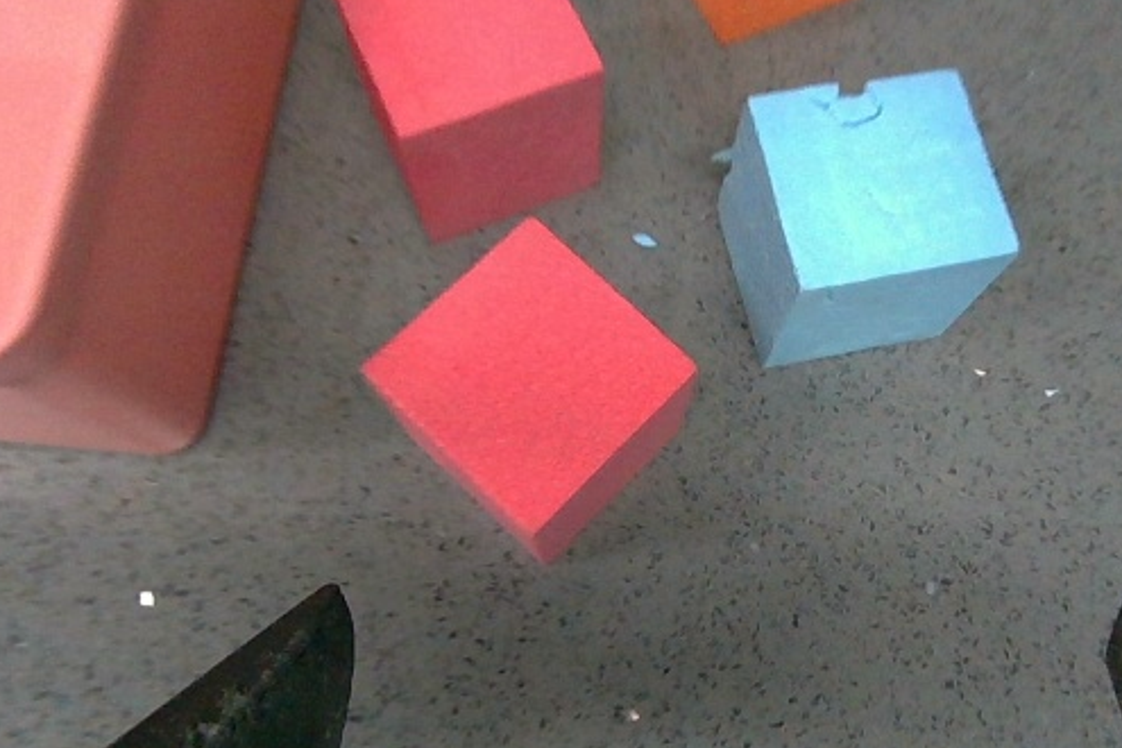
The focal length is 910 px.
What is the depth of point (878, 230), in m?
0.240
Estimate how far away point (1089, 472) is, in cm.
28.9
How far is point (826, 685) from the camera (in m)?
0.264
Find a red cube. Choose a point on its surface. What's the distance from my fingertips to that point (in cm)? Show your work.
Where the fingertips would meet: at (731, 624), depth ≈ 10.2 cm
Red cube: at (477, 55), depth ≈ 24.3 cm
Ahead = object depth − fingertip depth = 24.3 − 10.2 = 14.1 cm
Right of the fingertips ≈ -5.4 cm
Down from the fingertips ≈ -12.8 cm
Total distance = √(ahead² + right² + down²) = √(14.1² + (-5.4)² + (-12.8)²) = 19.8 cm
